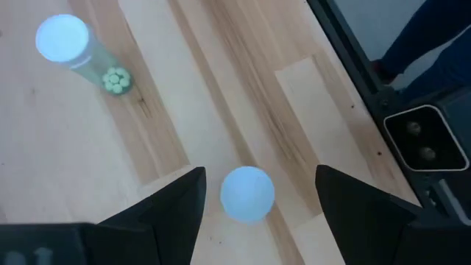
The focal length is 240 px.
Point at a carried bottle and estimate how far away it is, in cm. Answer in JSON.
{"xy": [69, 46], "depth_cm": 12.1}
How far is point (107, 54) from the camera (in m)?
0.149
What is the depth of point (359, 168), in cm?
18.1
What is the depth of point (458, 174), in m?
0.150
